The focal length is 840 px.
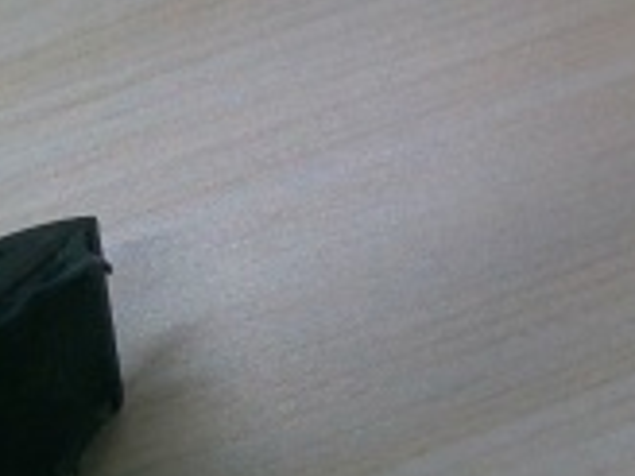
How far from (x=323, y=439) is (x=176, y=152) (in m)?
0.047

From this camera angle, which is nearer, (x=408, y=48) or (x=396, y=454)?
(x=396, y=454)

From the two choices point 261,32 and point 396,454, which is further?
point 261,32

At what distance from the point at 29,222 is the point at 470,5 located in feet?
0.238

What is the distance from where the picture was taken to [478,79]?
0.408 ft

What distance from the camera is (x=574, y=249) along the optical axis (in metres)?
0.112

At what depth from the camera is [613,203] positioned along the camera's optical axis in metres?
0.113

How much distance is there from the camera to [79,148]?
12.8 cm

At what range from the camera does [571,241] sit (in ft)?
0.368

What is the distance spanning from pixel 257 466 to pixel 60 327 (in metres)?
0.035

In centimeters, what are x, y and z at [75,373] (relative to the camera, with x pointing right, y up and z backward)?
(-2.3, -1.3, -8.6)

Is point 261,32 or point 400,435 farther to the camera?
point 261,32

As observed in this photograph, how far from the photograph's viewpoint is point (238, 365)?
112mm

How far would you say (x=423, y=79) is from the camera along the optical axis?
4.94 inches

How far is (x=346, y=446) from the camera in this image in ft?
0.346

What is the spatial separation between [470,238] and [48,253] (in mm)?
55

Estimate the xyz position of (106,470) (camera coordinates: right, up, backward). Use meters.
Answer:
(-0.025, -0.028, -0.109)

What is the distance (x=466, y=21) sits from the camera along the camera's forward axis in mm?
129

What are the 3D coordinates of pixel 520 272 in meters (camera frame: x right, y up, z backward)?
(0.028, -0.005, -0.111)

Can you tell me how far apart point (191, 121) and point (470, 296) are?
0.049 m
